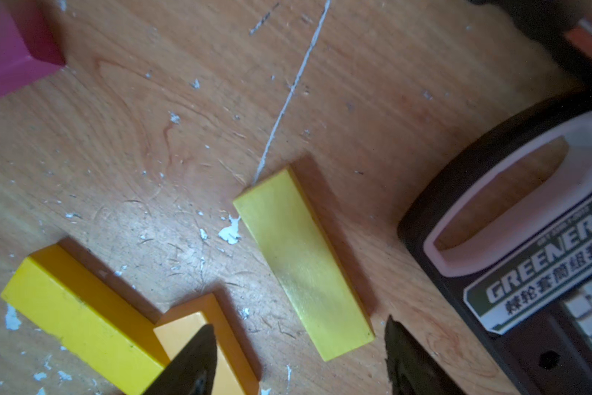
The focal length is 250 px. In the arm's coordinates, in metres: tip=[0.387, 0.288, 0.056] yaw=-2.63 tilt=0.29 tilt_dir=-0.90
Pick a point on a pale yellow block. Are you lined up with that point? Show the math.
Pale yellow block: at (300, 262)
Spot straight below the gripper: (305, 301)
Error right in the picture ≈ -0.002 m
Error up in the picture ≈ 0.018 m
Picture right, in the arm's axes = (cos(yaw), sin(yaw)) = (cos(-2.63), sin(-2.63)) = (-0.872, -0.490)
Picture up, in the arm's axes = (-sin(yaw), cos(yaw)) = (0.490, -0.872)
Move = error right * picture right + error up * picture up = -0.002 * (-0.872, -0.490) + 0.018 * (0.490, -0.872) = (0.011, -0.015) m
Target = tip + move = (0.387, 0.288) + (0.011, -0.015) = (0.398, 0.273) m
Distance to move = sqrt(0.011^2 + (-0.015)^2) = 0.019 m
Lined up (within 0.02 m)? 0.019 < 0.02, so yes
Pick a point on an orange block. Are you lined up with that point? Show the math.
Orange block: at (231, 366)
Spot straight below the gripper: (305, 301)
Error right in the picture ≈ -0.038 m
Error up in the picture ≈ -0.036 m
Picture right, in the arm's axes = (cos(yaw), sin(yaw)) = (cos(-2.63), sin(-2.63)) = (-0.872, -0.490)
Picture up, in the arm's axes = (-sin(yaw), cos(yaw)) = (0.490, -0.872)
Move = error right * picture right + error up * picture up = -0.038 * (-0.872, -0.490) + (-0.036) * (0.490, -0.872) = (0.015, 0.050) m
Target = tip + move = (0.387, 0.288) + (0.015, 0.050) = (0.402, 0.338) m
Distance to move = sqrt(0.015^2 + 0.050^2) = 0.052 m
Lined up (within 0.02 m)? 0.052 >= 0.02, so no
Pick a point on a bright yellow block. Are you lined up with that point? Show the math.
Bright yellow block: at (80, 316)
Spot straight below the gripper: (305, 301)
Error right in the picture ≈ -0.115 m
Error up in the picture ≈ -0.013 m
Picture right, in the arm's axes = (cos(yaw), sin(yaw)) = (cos(-2.63), sin(-2.63)) = (-0.872, -0.490)
Picture up, in the arm's axes = (-sin(yaw), cos(yaw)) = (0.490, -0.872)
Move = error right * picture right + error up * picture up = -0.115 * (-0.872, -0.490) + (-0.013) * (0.490, -0.872) = (0.094, 0.068) m
Target = tip + move = (0.387, 0.288) + (0.094, 0.068) = (0.481, 0.356) m
Distance to move = sqrt(0.094^2 + 0.068^2) = 0.116 m
Lined up (within 0.02 m)? 0.116 >= 0.02, so no
